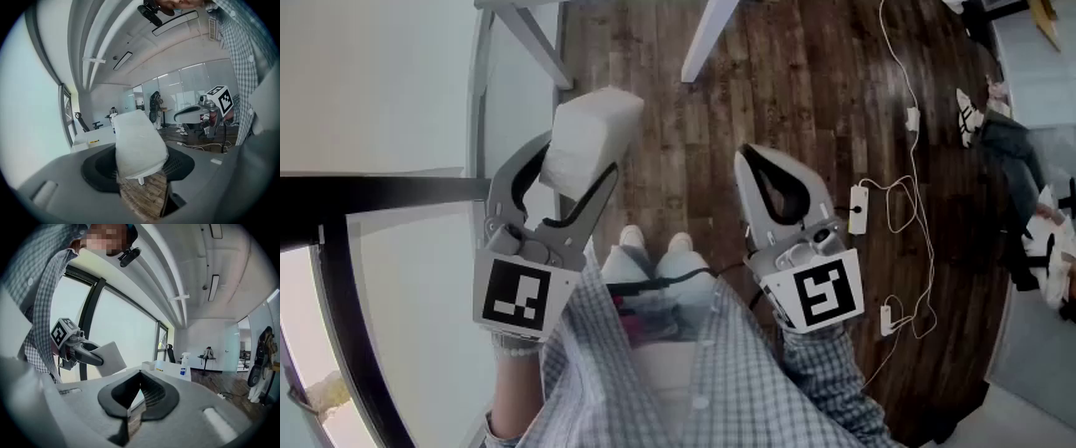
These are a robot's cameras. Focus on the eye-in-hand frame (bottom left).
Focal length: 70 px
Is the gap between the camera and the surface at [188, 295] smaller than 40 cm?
Nope
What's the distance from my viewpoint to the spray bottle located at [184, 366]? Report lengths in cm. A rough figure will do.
55 cm
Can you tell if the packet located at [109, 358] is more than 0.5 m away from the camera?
Nope
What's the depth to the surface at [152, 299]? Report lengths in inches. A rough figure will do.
42 in
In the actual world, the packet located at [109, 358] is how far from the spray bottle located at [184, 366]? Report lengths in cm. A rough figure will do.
68 cm
